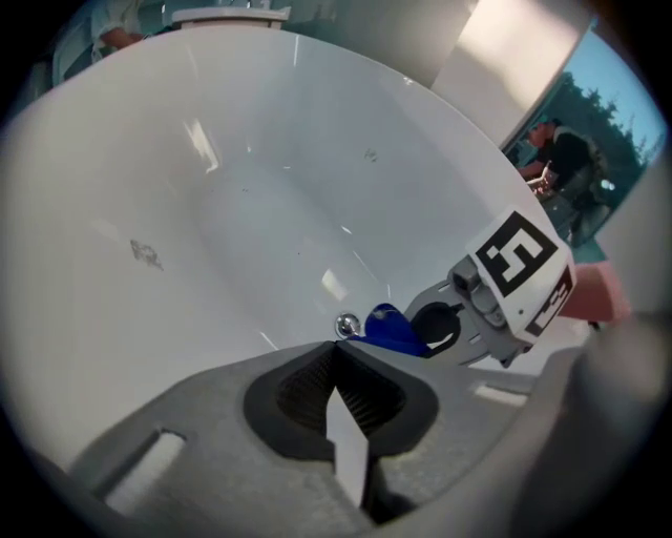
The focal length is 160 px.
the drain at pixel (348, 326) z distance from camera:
15.5 inches
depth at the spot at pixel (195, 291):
12.9 inches
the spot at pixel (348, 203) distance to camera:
17.7 inches
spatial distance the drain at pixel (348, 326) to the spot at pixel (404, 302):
6.6 inches
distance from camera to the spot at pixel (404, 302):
16.0 inches
